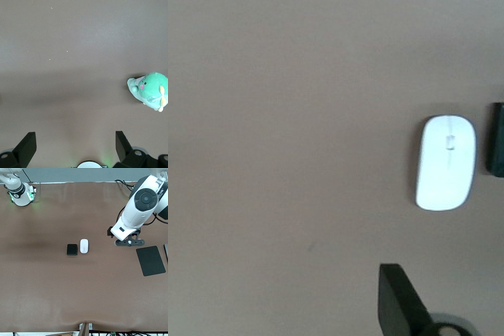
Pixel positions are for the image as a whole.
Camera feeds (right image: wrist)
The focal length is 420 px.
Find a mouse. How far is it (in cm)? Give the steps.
Position in the image: (445, 161)
Opposite edges: (442, 210), (452, 115)
Apparent size = √((452 − 442)² + (210 − 115)²) = 96 px
Real size ≈ 11.0 cm
Distance from the camera = focal length × real size ÷ apparent size = 420 × 11.0 ÷ 96 = 48.1 cm
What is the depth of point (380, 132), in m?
0.468
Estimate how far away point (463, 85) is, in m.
0.453
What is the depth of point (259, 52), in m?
0.444
